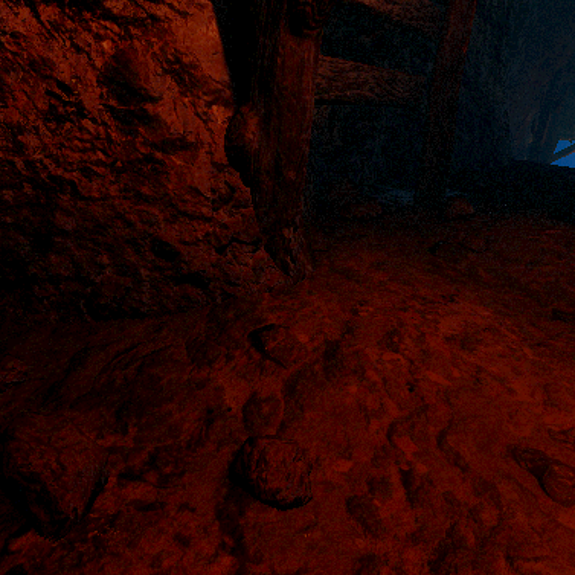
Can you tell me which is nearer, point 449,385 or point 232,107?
point 449,385

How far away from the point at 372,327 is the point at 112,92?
1234mm

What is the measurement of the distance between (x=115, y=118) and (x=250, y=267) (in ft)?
2.48

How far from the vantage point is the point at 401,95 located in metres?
3.57

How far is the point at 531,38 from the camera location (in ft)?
31.8

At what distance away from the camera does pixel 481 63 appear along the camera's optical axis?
21.1 ft

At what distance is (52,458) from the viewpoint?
991 mm

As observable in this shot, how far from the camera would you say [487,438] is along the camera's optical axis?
1.37 m

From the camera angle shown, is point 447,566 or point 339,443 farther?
point 339,443

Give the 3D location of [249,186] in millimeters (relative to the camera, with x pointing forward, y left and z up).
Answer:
(1898, 155, 407)

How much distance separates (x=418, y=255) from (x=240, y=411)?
66.3 inches

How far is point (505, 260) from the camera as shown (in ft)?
9.49

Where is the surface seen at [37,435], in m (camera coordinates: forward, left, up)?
(1.04, 0.54, -0.31)

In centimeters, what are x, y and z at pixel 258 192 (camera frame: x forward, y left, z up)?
(189, 12, 38)

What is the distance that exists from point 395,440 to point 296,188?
1008 millimetres

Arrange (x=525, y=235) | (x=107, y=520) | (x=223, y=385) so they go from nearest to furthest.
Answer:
(x=107, y=520)
(x=223, y=385)
(x=525, y=235)

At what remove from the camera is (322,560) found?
3.20 ft

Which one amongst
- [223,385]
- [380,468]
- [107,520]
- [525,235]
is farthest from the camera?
[525,235]

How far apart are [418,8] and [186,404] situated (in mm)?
3363

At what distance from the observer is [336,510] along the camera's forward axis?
111 centimetres

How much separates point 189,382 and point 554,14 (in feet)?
37.0

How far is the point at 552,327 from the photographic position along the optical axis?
2.24m

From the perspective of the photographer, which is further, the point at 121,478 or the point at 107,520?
the point at 121,478
